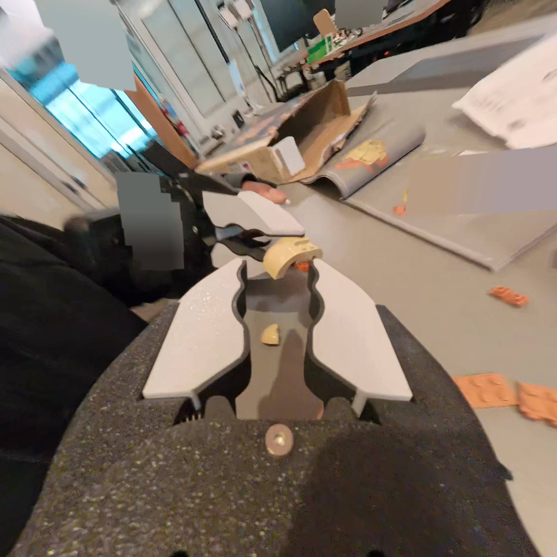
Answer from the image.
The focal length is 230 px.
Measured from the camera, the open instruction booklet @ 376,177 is 30.6 cm away.
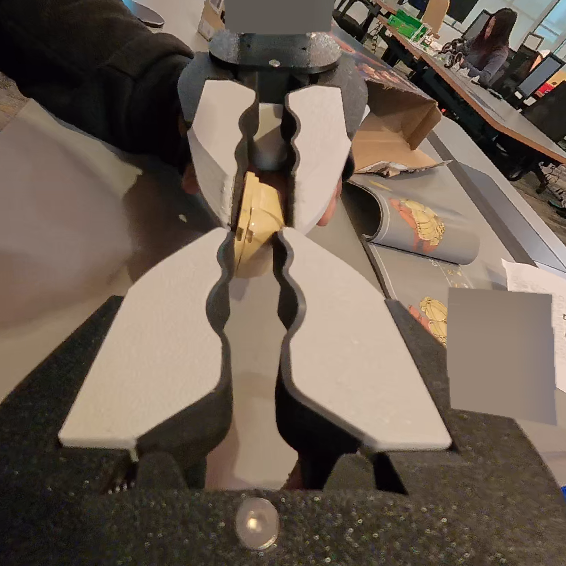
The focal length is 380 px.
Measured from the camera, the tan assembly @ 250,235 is 13.8 cm away.
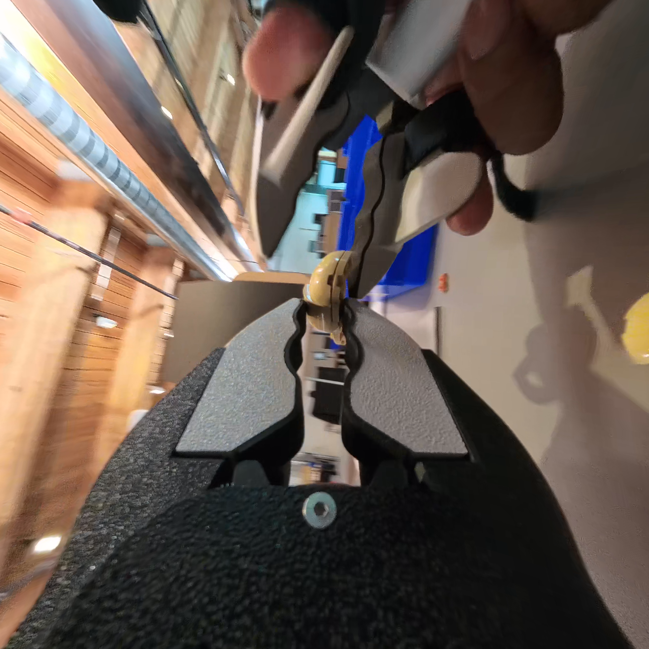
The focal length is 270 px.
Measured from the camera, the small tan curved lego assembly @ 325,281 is 12.1 cm away.
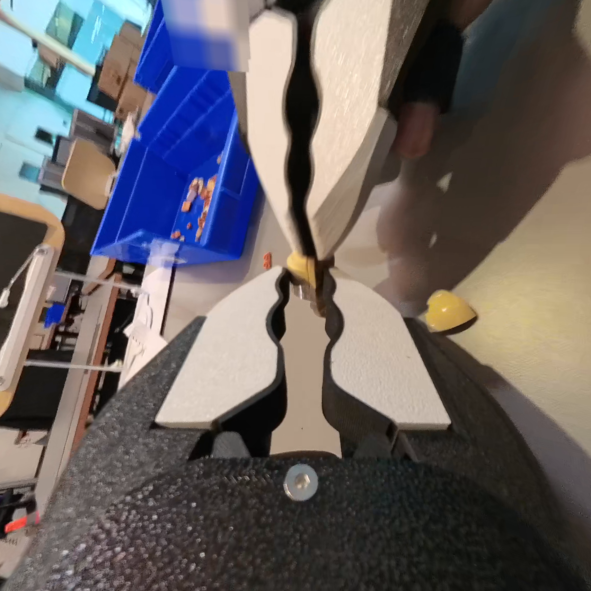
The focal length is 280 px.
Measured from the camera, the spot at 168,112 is 39.1 cm away.
